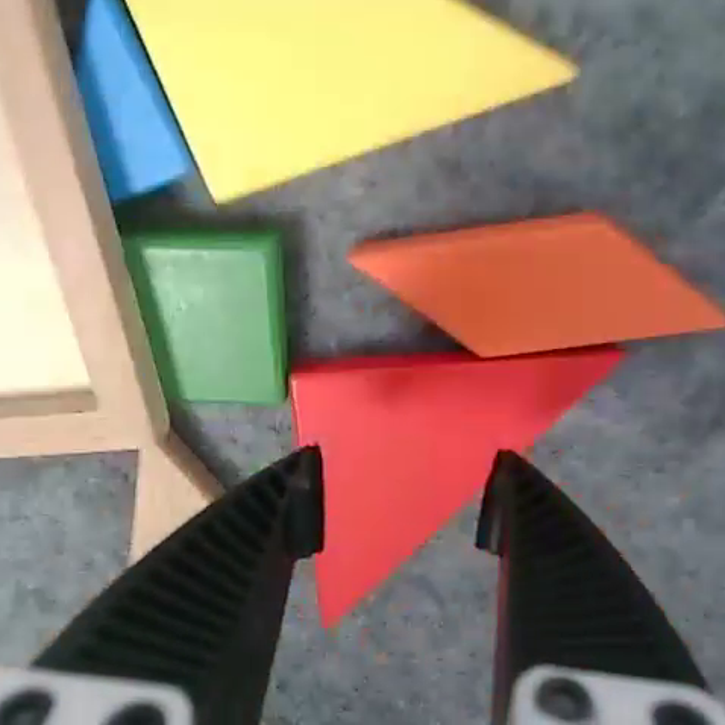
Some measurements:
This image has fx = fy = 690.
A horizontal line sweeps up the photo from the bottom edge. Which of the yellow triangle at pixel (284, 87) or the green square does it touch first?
The green square
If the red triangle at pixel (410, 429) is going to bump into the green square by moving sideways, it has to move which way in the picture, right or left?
Left
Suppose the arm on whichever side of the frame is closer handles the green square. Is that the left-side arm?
Yes
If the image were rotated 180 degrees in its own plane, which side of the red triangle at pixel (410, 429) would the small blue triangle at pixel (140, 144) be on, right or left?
Right
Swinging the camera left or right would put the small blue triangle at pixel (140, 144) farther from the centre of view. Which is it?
Right
